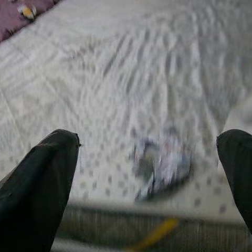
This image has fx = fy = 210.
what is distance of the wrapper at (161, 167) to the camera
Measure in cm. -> Approx. 25.7 centimeters.
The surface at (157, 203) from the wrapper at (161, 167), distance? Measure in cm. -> Approx. 4.2 centimeters.
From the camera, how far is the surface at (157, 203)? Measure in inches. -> Approx. 9.8 inches.
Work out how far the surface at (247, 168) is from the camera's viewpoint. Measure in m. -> Approx. 0.078 meters.
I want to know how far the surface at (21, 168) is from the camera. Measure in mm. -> Approx. 66 millimeters.
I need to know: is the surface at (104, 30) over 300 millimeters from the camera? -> Yes.
